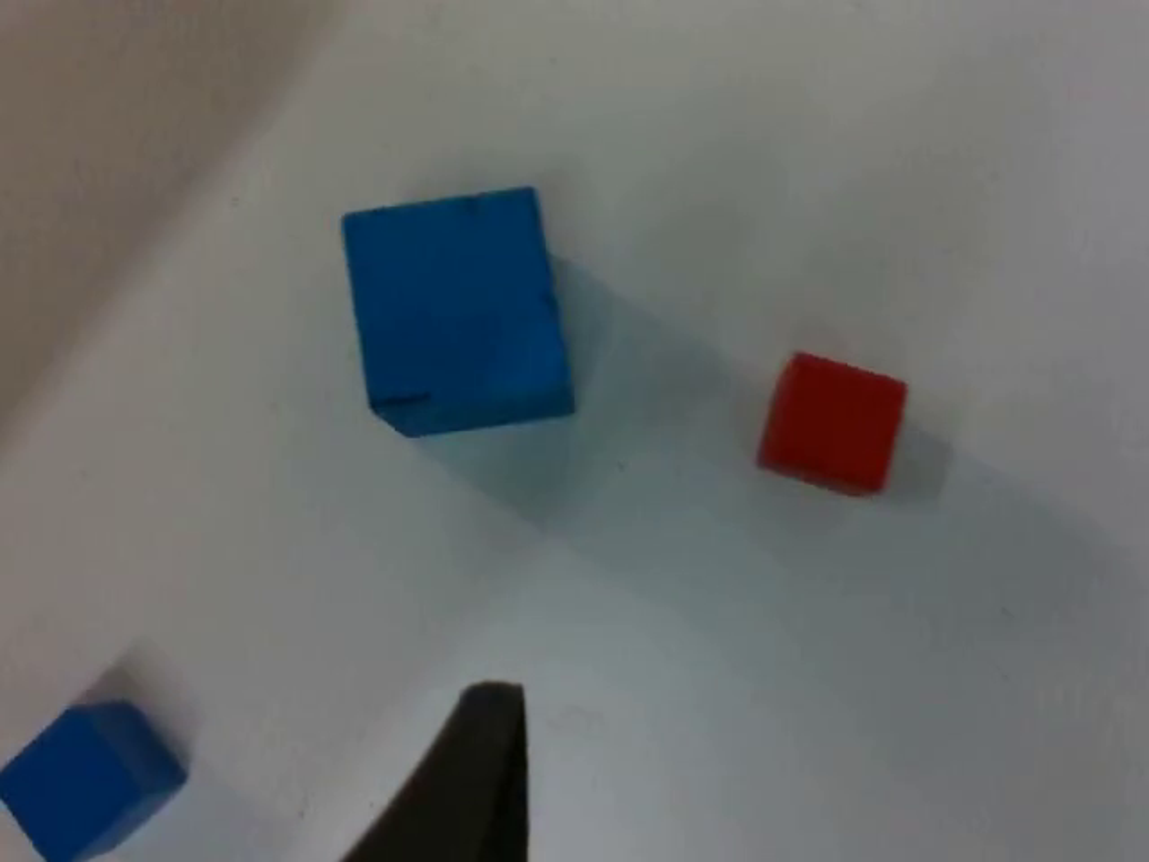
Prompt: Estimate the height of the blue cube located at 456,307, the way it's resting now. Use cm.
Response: 5.3 centimeters

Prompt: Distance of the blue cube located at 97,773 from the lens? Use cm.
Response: 26.4 centimeters

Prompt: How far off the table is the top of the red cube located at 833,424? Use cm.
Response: 2.9 centimeters

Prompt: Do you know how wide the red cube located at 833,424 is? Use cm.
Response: 3.2 centimeters

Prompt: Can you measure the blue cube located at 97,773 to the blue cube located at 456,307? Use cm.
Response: 14.1 centimeters

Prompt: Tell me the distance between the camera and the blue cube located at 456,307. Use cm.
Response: 25.9 centimeters

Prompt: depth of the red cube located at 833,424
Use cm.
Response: 27.9 centimeters

